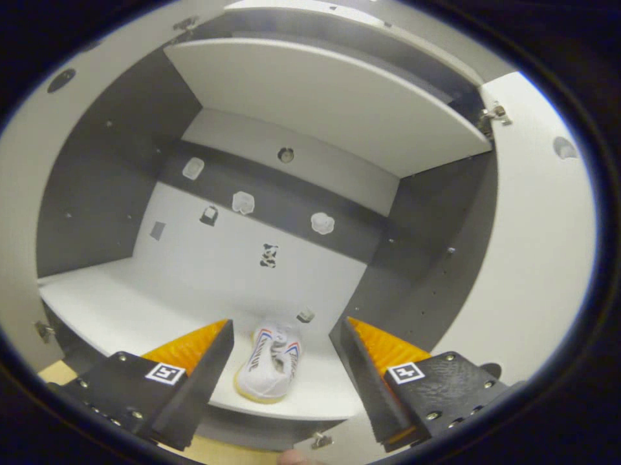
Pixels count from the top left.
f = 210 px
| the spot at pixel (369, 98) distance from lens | 22.1 cm. |
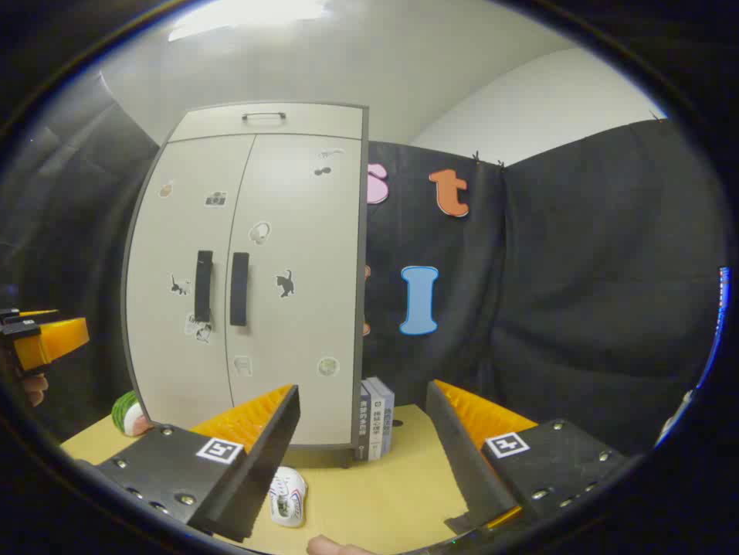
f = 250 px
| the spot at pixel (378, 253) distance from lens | 106.3 cm. |
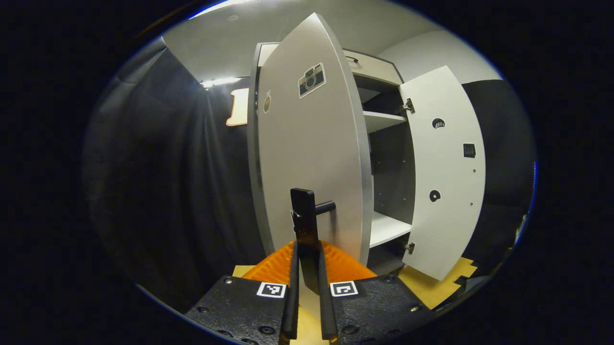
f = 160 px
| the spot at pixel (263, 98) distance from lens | 26.5 cm. |
